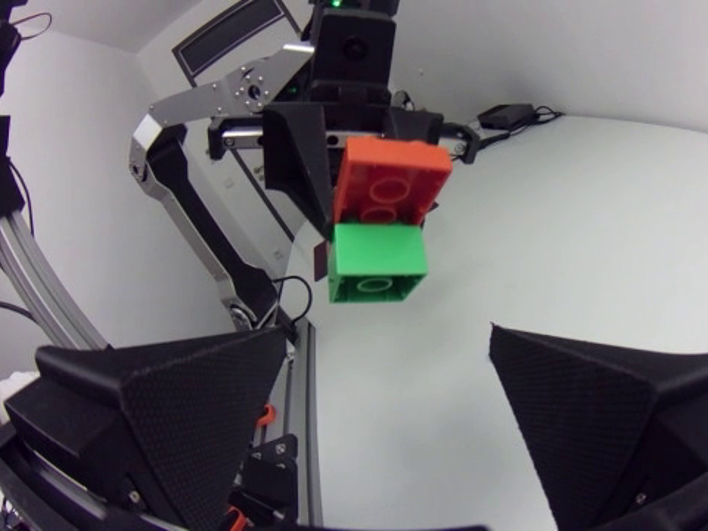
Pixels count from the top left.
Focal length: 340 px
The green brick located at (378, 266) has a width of 3.2 cm.
